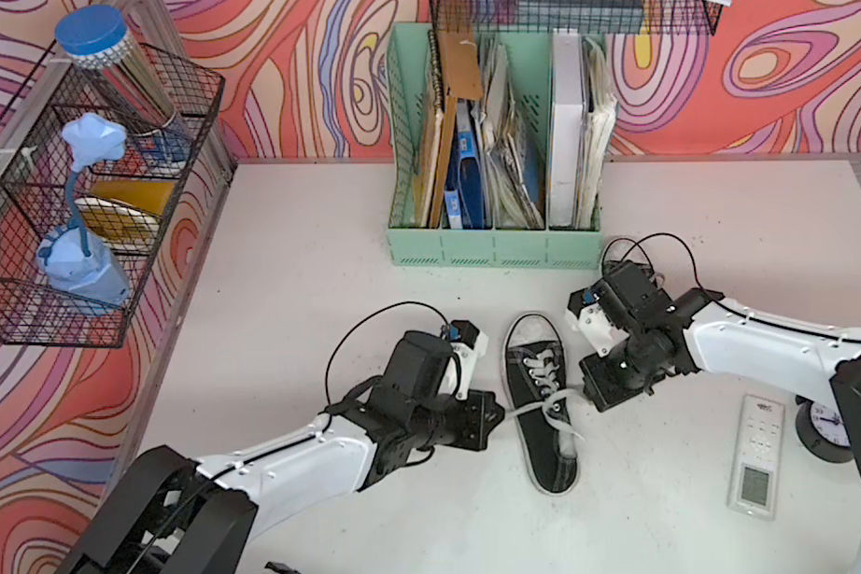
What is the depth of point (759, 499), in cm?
83.8
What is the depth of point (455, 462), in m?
0.89
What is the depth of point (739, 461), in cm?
87.6
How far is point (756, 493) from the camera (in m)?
0.85
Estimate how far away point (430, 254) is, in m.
1.06
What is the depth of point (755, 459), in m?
0.87
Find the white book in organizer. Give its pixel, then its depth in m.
(559, 215), 1.101 m
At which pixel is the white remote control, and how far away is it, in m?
(754, 470), 0.858 m
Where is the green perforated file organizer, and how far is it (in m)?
(408, 245), 1.040 m
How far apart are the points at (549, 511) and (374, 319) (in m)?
0.32
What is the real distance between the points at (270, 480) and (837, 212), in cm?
99.2
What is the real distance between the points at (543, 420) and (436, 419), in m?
0.17
